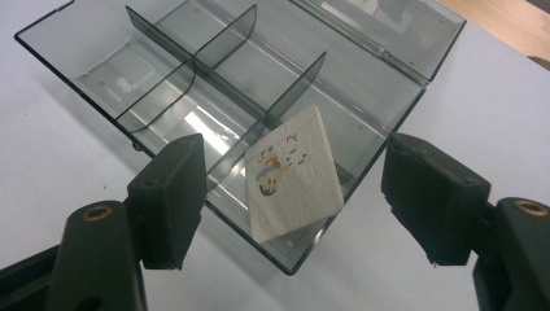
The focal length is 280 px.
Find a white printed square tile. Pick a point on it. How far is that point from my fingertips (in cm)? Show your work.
Where the fingertips would meet: pixel (296, 171), depth ~ 11.2 cm
White printed square tile: pixel (295, 178), depth ~ 13.6 cm
Forward = object depth - fingertip depth = 13.6 - 11.2 = 2.4 cm
Right of the fingertips ~ 0.1 cm
Down from the fingertips ~ 0.5 cm
Total distance = sqrt(forward**2 + right**2 + down**2) = sqrt(2.4**2 + 0.1**2 + 0.5**2) = 2.5 cm
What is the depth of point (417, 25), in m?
0.231
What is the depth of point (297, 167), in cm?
13.7
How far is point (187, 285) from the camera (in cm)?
14.9
